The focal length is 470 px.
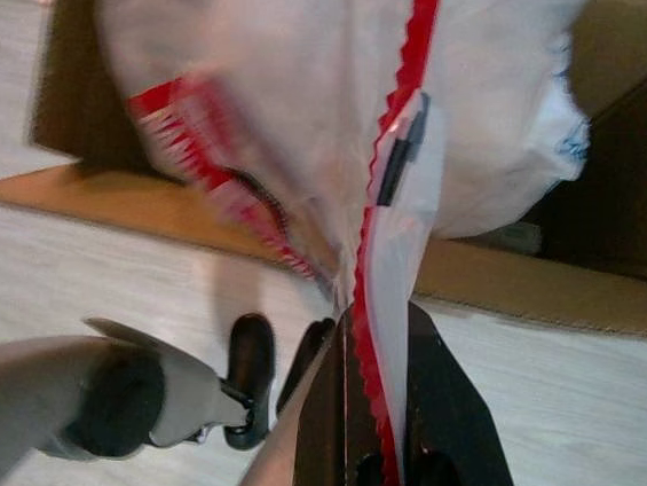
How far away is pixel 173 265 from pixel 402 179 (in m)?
0.686

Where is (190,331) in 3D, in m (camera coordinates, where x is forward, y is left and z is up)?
(0.701, 0.199, -0.133)

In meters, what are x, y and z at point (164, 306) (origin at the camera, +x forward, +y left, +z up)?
(0.714, 0.242, -0.097)

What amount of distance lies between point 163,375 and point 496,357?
44.2 cm

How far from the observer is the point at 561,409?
1.929ft

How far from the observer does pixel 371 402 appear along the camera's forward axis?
66 mm

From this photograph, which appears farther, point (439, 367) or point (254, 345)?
point (254, 345)

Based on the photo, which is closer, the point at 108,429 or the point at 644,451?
the point at 108,429

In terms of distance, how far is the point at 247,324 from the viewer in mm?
643

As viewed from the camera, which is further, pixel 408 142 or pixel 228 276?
pixel 228 276

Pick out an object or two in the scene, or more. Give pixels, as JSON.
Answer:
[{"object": "box", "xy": [615, 48]}]

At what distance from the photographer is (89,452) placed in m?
0.299

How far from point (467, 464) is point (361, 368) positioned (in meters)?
0.020

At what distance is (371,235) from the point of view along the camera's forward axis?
0.075 m

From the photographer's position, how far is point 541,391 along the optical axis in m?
0.595

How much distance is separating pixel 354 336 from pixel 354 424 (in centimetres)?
1.4

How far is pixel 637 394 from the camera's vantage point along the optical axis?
22.56 inches

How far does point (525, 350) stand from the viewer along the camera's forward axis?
1.981ft
